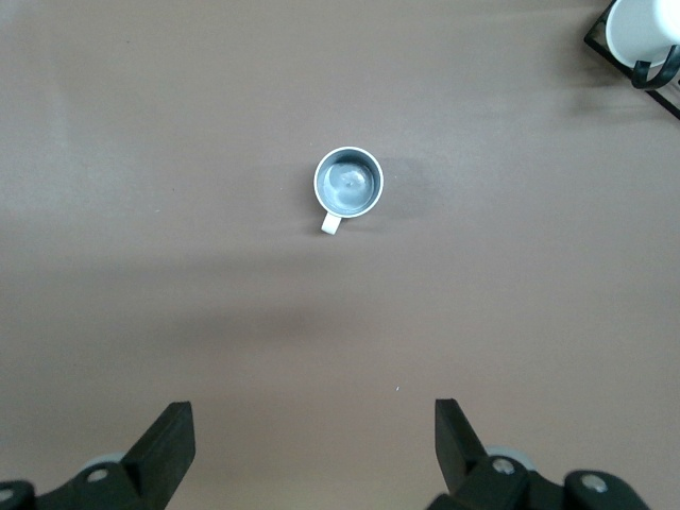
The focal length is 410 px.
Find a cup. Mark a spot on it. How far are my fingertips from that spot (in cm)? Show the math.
Where the fingertips would meet: at (315, 406), depth ≈ 16.4 cm
Cup: at (347, 177), depth ≈ 56.7 cm
Forward = object depth − fingertip depth = 56.7 − 16.4 = 40.3 cm
Right of the fingertips ≈ 1.8 cm
Down from the fingertips ≈ -16.8 cm
Total distance = √(forward² + right² + down²) = √(40.3² + 1.8² + (-16.8)²) = 43.7 cm
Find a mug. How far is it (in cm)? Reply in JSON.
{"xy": [643, 27], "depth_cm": 43.8}
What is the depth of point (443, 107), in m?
0.56
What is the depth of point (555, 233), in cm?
57.6
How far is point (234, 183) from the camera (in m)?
0.58
